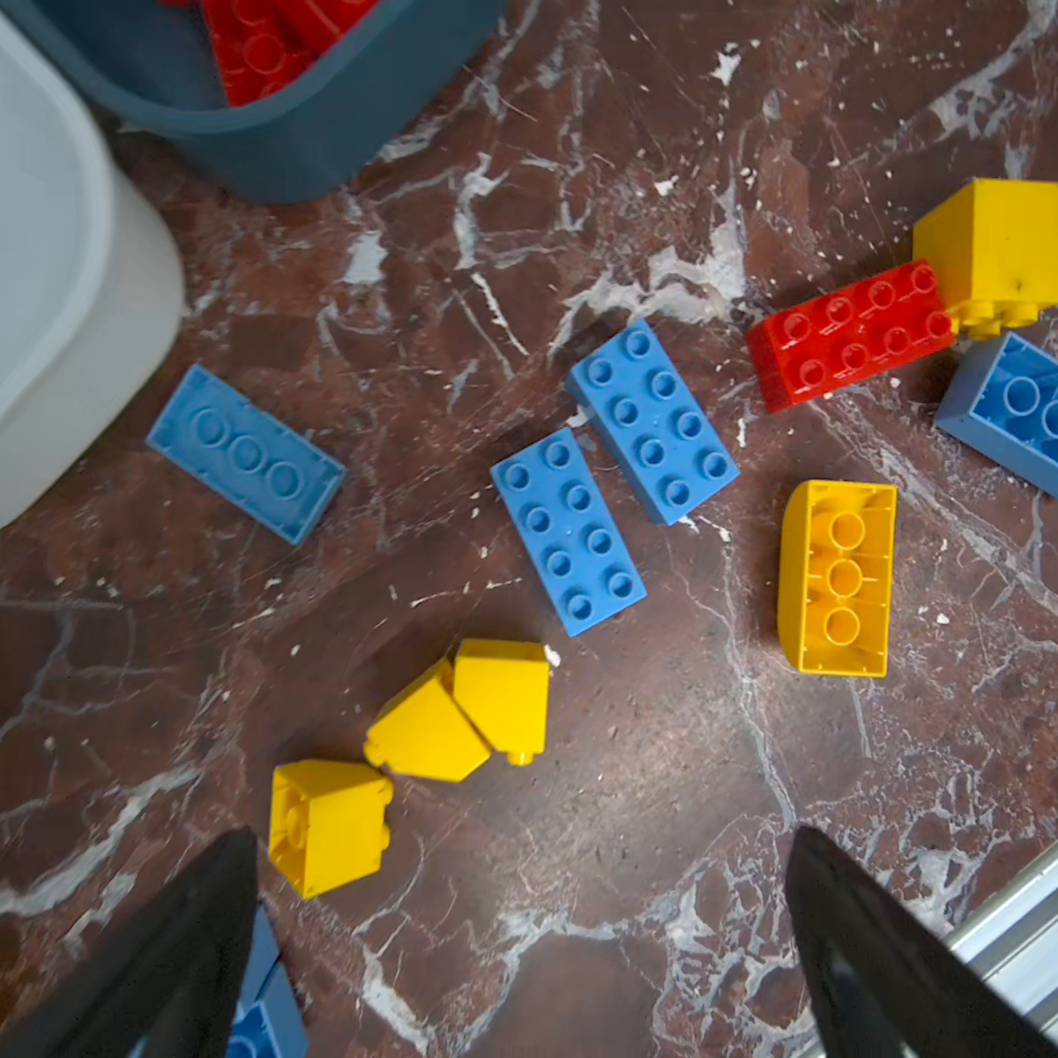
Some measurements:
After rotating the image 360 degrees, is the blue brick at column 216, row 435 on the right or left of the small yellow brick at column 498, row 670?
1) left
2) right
1
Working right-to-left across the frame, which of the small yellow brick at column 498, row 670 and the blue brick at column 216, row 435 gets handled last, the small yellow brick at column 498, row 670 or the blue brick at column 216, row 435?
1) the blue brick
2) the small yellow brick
1
